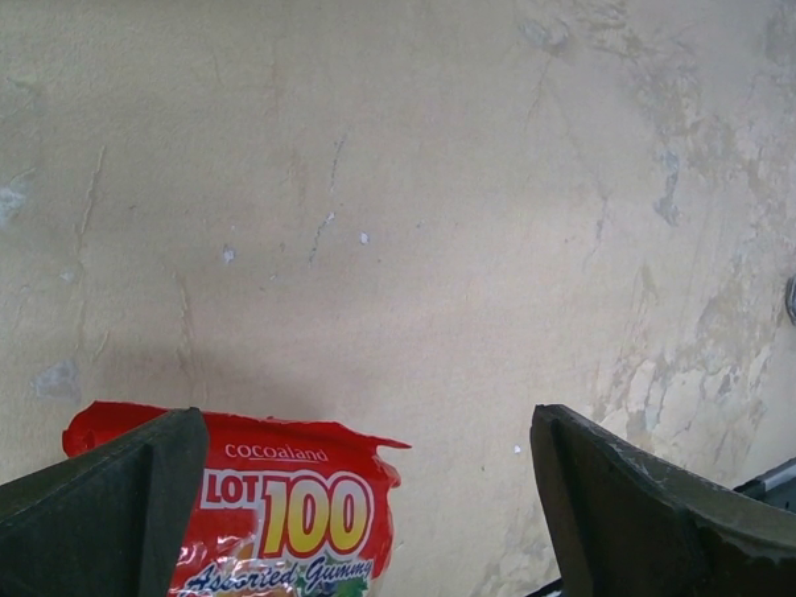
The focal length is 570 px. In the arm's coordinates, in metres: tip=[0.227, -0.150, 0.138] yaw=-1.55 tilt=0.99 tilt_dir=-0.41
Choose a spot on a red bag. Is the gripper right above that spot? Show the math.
Red bag: pixel (284, 560)
Where the gripper would land: (227, 383)
Gap right in the image ≈ -0.003 m
Gap up in the image ≈ -0.053 m
Image right, in the arm's axes = (cos(yaw), sin(yaw)) = (cos(-1.55), sin(-1.55)) = (0.021, -1.000)
Image up, in the arm's axes = (-sin(yaw), cos(yaw)) = (1.000, 0.021)
Move = gap right × image right + gap up × image up = -0.003 × (0.021, -1.000) + (-0.053) × (1.000, 0.021) = (-0.053, 0.002) m
New position = tip + move = (0.227, -0.150) + (-0.053, 0.002) = (0.174, -0.148) m
Length of the move = √((-0.053)² + 0.002²) = 0.053 m
Lined up (within 0.02 m)? 0.053 ≥ 0.02, so no
